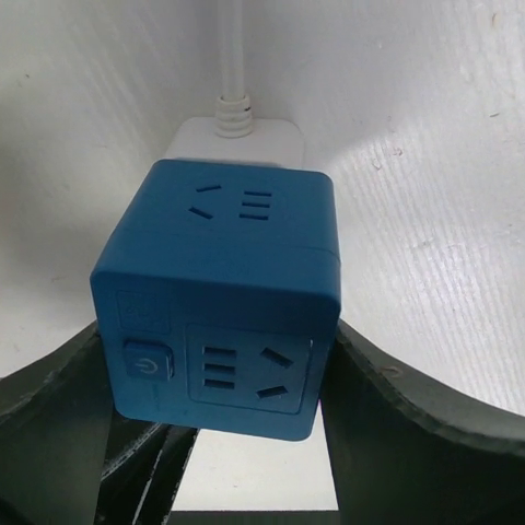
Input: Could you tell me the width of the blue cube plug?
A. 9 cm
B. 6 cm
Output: B. 6 cm
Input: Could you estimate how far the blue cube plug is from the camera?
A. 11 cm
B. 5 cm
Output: A. 11 cm
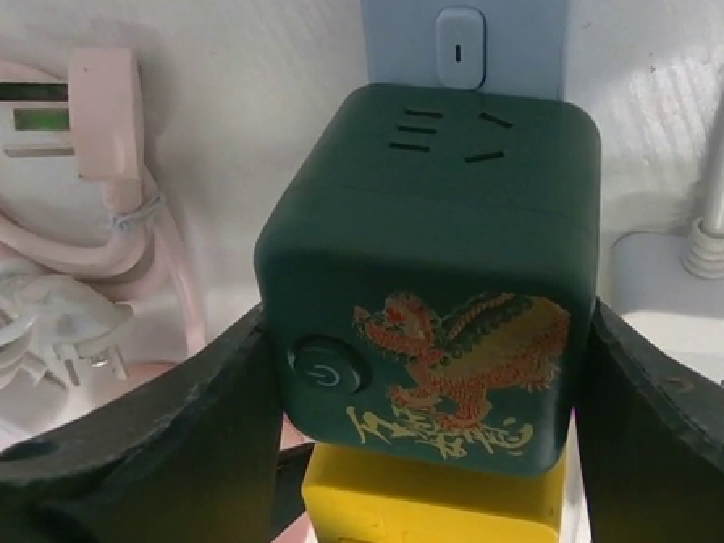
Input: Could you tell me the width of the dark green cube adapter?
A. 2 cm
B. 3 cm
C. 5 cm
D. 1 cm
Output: C. 5 cm
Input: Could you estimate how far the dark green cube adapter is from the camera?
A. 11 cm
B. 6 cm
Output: A. 11 cm
